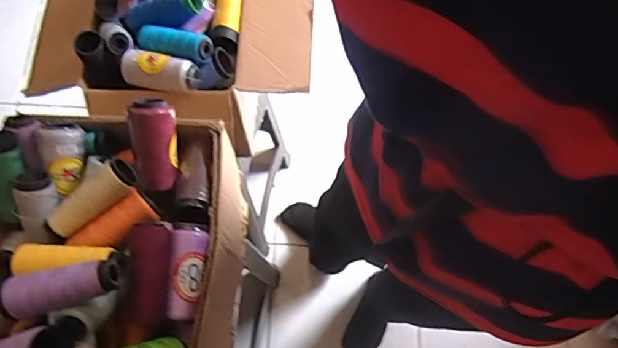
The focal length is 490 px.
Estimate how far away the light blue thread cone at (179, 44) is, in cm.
70.1
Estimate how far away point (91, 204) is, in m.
0.547
